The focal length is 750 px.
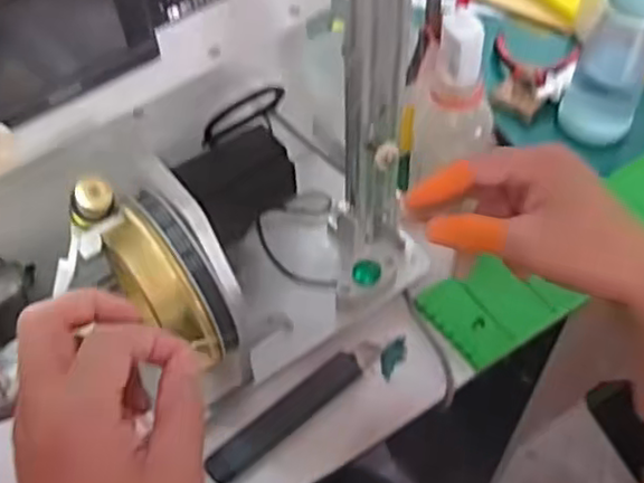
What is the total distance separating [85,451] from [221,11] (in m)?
0.321

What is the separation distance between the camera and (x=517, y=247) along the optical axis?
465 mm

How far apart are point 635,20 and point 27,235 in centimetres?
55.3

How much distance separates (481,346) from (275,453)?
7.43 inches

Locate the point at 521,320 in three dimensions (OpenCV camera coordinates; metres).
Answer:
(0.163, 0.065, 0.625)

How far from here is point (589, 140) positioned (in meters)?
0.759

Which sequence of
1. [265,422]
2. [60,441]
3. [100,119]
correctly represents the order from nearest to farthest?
[60,441]
[100,119]
[265,422]

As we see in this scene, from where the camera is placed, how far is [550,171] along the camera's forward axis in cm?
46.0

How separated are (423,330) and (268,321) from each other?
131 mm

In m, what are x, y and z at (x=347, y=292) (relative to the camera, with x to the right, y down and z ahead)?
(0.020, 0.042, 0.612)

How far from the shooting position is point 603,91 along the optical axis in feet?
2.419

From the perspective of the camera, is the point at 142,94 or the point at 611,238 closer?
the point at 611,238

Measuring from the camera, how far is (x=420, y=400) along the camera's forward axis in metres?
0.606

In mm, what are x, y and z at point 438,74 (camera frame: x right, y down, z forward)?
(90, -129, 595)

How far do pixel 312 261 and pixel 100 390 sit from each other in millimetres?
346

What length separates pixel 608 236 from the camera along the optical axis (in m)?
0.451

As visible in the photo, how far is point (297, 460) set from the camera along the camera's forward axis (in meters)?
0.580

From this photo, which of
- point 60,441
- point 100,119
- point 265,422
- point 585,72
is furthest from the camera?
point 585,72

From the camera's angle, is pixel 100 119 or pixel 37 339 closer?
pixel 37 339

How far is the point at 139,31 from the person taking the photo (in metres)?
0.479

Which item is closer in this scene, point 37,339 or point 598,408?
point 37,339

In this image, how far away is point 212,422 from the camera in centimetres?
56.7

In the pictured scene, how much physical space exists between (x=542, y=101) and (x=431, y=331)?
0.298 m
